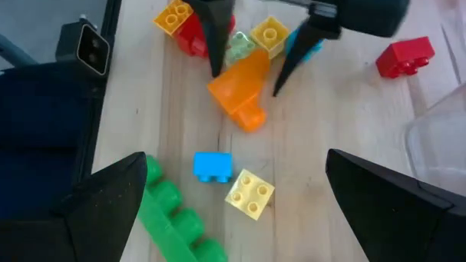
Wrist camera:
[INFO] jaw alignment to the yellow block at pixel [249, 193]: right 0.6 in / down 2.9 in
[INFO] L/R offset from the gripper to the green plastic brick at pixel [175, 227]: left 1.8 in
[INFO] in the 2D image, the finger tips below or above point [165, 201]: above
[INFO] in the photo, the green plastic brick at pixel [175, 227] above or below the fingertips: below
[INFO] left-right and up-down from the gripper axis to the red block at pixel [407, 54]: right 6.1 in / up 1.4 in
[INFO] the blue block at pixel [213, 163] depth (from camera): 8.4 in
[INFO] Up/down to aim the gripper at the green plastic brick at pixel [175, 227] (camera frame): down
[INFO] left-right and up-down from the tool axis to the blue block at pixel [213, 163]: left 0.6 in / down 2.0 in
